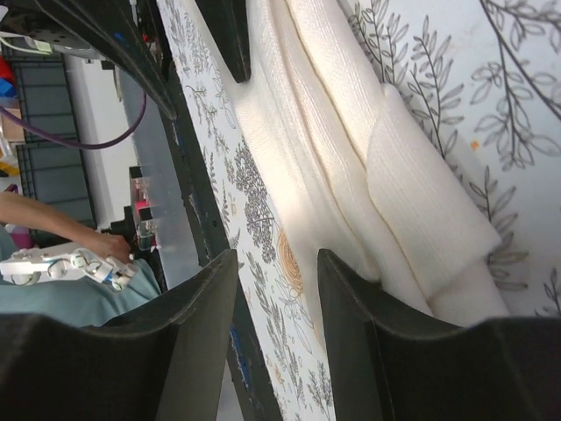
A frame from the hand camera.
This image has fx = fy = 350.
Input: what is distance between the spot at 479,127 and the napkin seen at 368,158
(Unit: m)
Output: Approximately 0.031 m
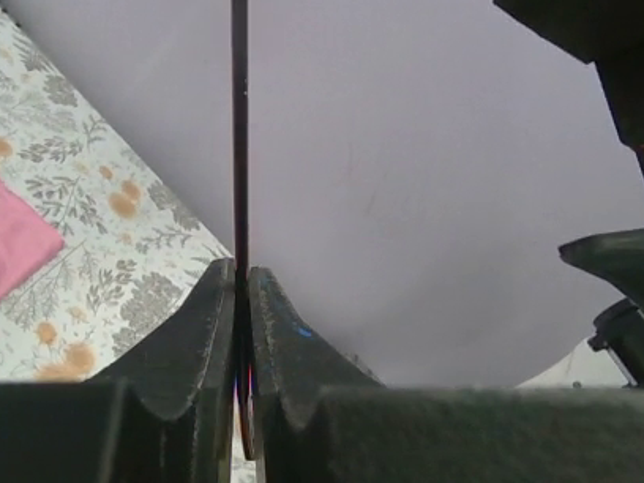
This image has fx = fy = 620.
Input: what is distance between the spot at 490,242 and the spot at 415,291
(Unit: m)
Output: Approximately 0.120 m
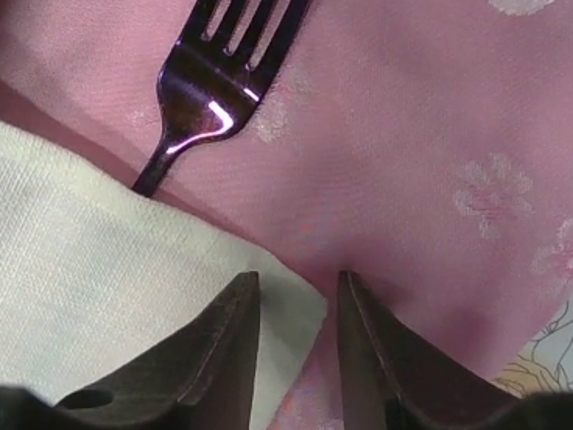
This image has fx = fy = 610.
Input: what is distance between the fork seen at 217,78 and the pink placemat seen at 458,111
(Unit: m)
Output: Approximately 0.054 m
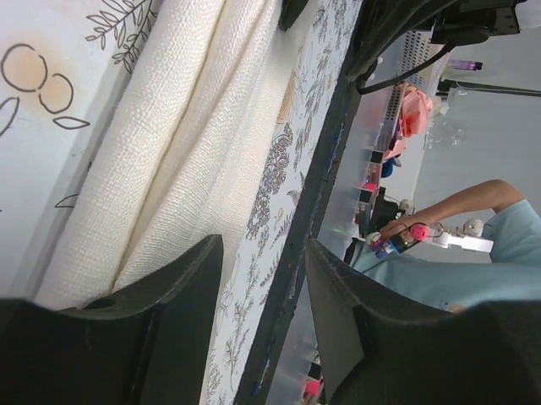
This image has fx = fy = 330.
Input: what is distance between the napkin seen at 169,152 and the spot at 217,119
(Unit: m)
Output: Approximately 0.021 m
